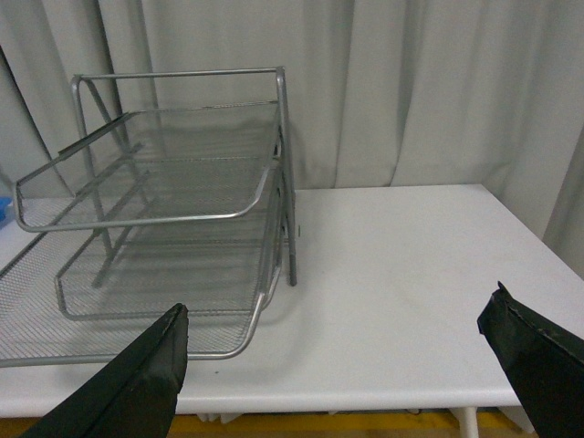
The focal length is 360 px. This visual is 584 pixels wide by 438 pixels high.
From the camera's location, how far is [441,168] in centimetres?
70.4

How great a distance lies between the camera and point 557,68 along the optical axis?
584 millimetres

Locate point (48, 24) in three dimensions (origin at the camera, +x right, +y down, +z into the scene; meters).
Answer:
(-0.384, -0.314, 0.567)

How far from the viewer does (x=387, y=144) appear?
681mm

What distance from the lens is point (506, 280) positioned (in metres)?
0.492

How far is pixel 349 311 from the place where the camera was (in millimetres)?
455

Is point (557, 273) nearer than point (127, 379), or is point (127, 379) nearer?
point (127, 379)

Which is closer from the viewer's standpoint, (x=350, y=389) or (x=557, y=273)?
(x=350, y=389)

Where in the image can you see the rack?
[165, 210]

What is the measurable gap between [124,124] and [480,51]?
610mm

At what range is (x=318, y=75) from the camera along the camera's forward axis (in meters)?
0.608

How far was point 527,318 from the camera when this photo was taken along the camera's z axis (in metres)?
0.084

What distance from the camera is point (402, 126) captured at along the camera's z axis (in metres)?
0.661

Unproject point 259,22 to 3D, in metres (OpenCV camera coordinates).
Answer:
(-0.051, -0.312, 0.560)

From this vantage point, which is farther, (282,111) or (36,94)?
(36,94)

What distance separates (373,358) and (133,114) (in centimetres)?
55.6

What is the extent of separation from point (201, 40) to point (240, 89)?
95 millimetres

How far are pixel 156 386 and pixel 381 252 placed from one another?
0.505 meters
